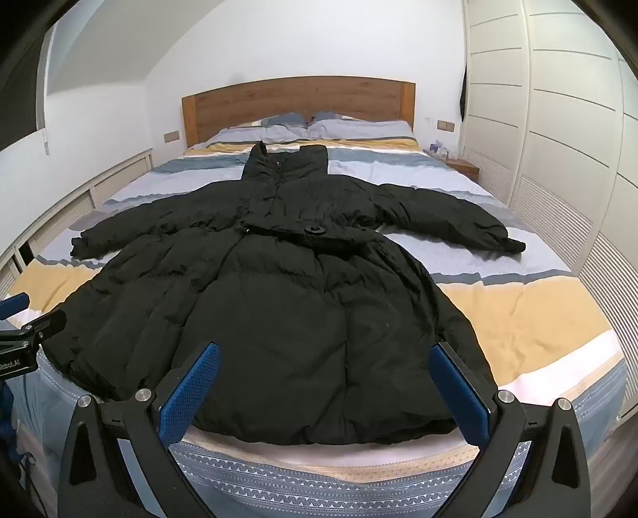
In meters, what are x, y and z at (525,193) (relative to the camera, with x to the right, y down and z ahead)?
(1.236, -0.476, 1.086)

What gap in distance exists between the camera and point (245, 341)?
0.208 metres

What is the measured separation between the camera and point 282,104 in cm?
152.8

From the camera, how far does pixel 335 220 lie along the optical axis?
17.14 inches

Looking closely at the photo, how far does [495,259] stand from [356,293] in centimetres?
33.3

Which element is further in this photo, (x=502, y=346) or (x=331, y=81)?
(x=331, y=81)

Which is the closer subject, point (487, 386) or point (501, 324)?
point (487, 386)

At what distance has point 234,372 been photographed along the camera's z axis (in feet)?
0.601

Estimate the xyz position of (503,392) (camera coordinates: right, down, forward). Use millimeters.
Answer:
(64, 44, 63)

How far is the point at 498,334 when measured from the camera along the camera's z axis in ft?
0.921

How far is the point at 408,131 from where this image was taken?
140.5 cm

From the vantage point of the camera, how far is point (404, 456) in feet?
0.566

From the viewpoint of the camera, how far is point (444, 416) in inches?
5.78

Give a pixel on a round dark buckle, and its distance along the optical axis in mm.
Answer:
(313, 230), 344 mm

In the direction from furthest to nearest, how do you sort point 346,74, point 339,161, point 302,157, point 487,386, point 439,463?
point 346,74, point 339,161, point 302,157, point 439,463, point 487,386

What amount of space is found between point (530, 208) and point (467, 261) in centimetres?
123.4

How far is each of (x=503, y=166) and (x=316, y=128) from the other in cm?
131.2

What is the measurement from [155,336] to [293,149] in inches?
48.68
